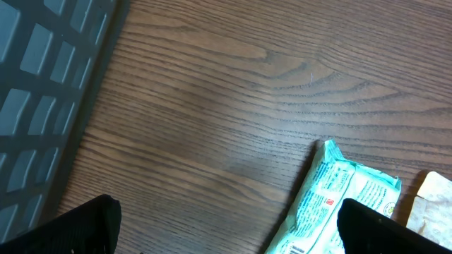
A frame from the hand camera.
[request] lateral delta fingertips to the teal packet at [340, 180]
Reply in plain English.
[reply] I need to move sideways to line up with the teal packet at [340, 180], and the move is 0.091 m to the right.
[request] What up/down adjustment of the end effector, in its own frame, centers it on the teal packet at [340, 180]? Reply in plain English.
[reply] The up/down move of the end effector in its own frame that lines it up with the teal packet at [340, 180] is 0.046 m down.
